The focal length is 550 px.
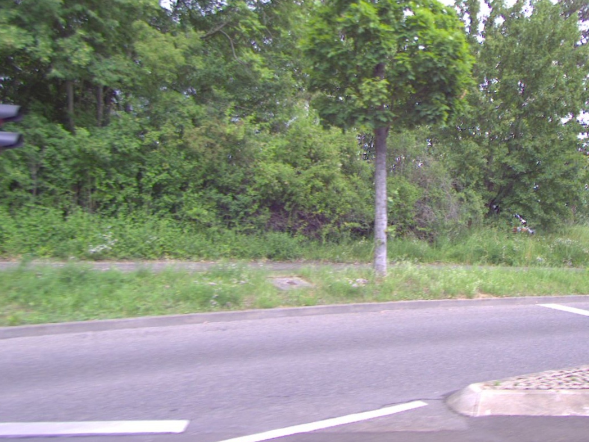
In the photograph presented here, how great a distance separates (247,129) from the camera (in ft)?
52.4

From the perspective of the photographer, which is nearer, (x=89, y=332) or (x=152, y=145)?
(x=89, y=332)

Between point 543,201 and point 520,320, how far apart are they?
1311 cm

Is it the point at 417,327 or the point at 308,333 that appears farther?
the point at 417,327

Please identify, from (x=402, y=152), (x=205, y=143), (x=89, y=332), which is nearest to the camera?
(x=89, y=332)

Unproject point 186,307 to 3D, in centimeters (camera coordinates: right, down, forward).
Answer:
(-162, 127, 855)

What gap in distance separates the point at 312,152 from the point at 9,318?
10993 millimetres

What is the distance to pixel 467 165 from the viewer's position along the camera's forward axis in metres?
20.6

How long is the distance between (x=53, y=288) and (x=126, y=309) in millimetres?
1349

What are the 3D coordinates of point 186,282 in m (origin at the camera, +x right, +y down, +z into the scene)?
(-1.81, 1.00, 9.51)

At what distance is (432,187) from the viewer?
18.4 metres

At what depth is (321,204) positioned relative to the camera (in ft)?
54.4

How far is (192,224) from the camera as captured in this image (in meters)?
14.8

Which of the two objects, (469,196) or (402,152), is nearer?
(402,152)

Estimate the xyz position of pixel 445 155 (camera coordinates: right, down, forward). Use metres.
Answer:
(5.48, -2.27, 19.70)

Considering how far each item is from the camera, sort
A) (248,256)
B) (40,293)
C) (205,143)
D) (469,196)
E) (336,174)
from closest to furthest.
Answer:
(40,293), (248,256), (205,143), (336,174), (469,196)

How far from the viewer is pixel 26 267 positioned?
946 centimetres

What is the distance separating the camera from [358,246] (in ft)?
54.3

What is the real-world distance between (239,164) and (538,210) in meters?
11.0

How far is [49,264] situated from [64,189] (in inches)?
198

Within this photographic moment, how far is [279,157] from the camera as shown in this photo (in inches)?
628

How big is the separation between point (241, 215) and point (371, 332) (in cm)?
883

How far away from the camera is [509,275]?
492 inches
